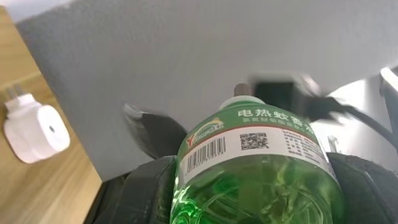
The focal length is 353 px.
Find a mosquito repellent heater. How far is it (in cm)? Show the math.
Pixel: (36, 131)
Opposite edges: (4, 134), (55, 109)
Size in pixels = √((55 - 4)² + (134 - 109)²) = 57 px
Real size ≈ 6.0 cm
Depth = focal length × real size / size in pixels = 353 × 6.0 / 57 = 37.2 cm
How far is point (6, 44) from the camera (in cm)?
43.8
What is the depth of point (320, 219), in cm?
8.5
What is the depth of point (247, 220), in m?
0.085
